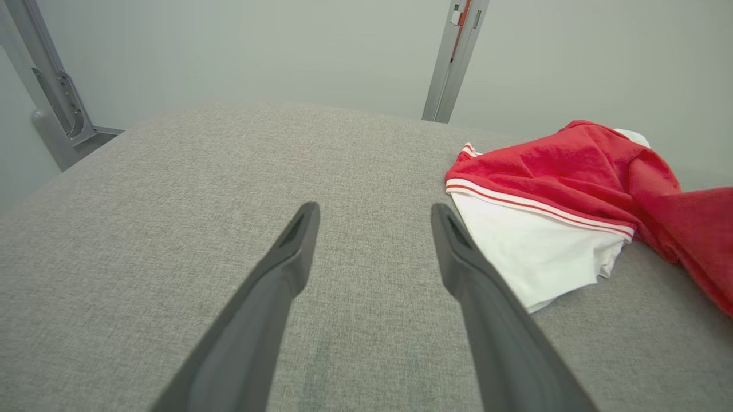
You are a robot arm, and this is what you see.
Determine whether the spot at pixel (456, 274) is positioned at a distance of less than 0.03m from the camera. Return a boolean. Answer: False
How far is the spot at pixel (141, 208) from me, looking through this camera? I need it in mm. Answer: 211mm from the camera.
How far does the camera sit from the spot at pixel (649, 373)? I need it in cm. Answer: Around 15.8cm.
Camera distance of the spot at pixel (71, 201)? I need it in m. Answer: The camera is 0.215m from the spot at pixel (71, 201).
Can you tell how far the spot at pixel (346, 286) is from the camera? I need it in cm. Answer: 17.7cm or so.
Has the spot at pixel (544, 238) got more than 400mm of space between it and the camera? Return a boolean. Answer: False
